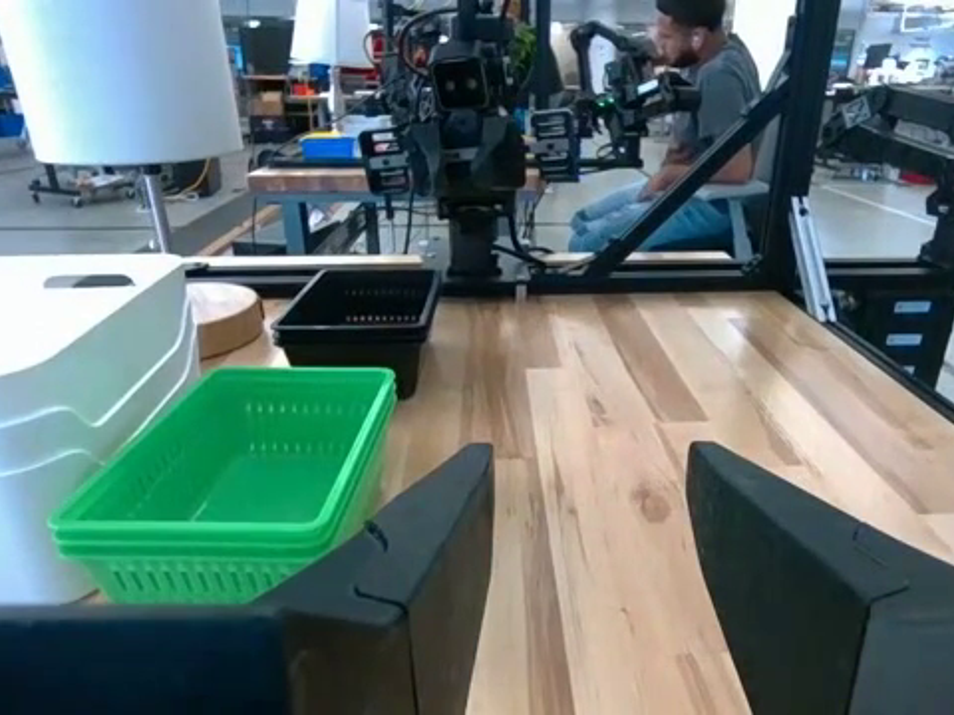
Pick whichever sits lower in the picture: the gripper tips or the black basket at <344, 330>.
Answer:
The gripper tips.
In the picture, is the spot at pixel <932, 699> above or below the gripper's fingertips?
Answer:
Below.
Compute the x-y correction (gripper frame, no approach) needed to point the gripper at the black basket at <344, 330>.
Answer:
Left by 0.160 metres, then down by 0.087 metres.
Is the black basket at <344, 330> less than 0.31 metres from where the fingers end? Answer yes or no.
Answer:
No.
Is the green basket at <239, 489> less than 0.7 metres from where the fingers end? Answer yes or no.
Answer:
Yes.
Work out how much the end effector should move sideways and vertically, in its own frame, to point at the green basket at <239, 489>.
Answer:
Left by 0.195 metres, then down by 0.150 metres.
